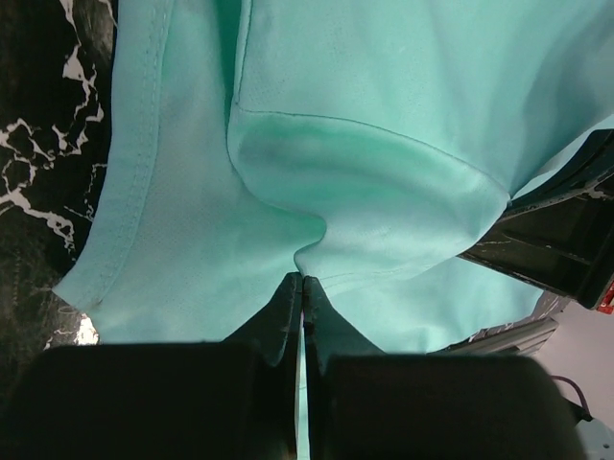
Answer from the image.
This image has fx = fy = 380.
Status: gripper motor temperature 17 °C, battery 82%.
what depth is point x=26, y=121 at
4.2 inches
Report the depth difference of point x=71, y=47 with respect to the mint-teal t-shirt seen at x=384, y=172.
-3.3 inches
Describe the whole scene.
A mint-teal piece of fabric, which looks like a garment, lies partly folded over a dark surface with white marble-like veins. Two dark gripper fingers reach in from the bottom and meet at the fabric. At the right, a black object with an open, box-like shape is partly in view.
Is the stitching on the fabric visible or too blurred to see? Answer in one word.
Visible
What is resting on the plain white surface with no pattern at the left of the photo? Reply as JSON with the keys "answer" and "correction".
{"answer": "a piece of fabric", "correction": "The surface at the left is not plain white; it is dark with white marble-like veins."}
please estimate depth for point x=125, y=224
5.3 inches
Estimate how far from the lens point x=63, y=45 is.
4.0 inches
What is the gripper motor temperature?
The gripper motor temperature is 17 °C.
